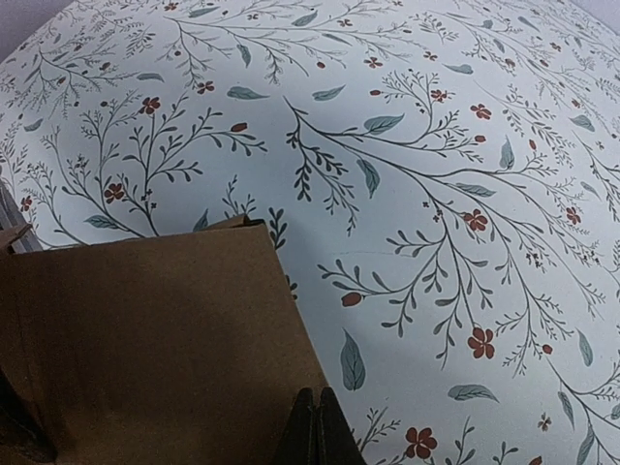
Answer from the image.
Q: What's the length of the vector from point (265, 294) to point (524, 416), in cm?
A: 16.4 centimeters
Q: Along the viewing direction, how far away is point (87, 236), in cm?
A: 18.2 centimeters
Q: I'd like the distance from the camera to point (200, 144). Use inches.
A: 8.1 inches
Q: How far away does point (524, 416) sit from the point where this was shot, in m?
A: 0.140 meters
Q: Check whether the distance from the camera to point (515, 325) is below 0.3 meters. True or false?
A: True
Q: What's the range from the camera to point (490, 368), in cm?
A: 15.2 centimeters
